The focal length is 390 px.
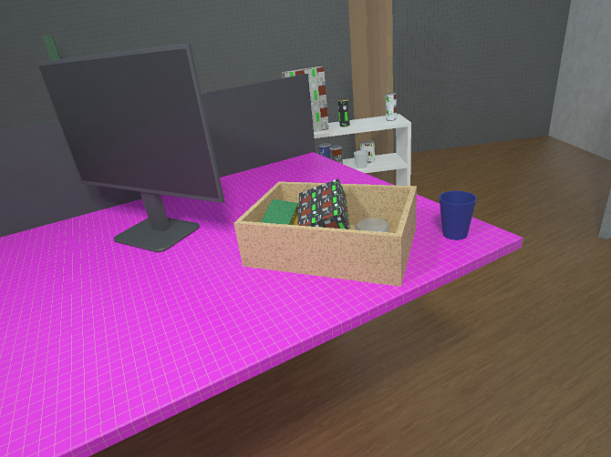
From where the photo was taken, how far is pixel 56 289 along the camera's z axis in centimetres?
95.9

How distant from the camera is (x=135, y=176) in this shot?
1093 mm

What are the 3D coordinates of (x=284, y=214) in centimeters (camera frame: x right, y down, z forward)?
(-5.1, -3.5, 95.6)

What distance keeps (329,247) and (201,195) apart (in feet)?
1.216

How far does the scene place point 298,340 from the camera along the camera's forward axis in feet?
2.366

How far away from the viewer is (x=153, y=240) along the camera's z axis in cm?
111.8

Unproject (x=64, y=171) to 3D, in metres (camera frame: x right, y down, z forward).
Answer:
(-0.814, -0.193, 1.302)

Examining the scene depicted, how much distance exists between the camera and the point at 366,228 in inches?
39.11

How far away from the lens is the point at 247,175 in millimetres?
1567

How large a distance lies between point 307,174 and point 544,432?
1239mm

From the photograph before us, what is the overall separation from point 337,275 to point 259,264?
0.639 ft

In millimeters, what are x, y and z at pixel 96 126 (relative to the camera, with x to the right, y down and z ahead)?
(-583, -287, 1076)

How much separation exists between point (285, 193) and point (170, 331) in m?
0.502

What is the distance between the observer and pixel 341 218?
878 mm

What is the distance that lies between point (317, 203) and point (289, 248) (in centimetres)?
13.5

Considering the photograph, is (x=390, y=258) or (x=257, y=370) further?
(x=390, y=258)

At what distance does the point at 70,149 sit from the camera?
3.905 feet

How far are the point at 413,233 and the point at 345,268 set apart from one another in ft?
0.781

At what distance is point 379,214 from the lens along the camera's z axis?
1.045 m
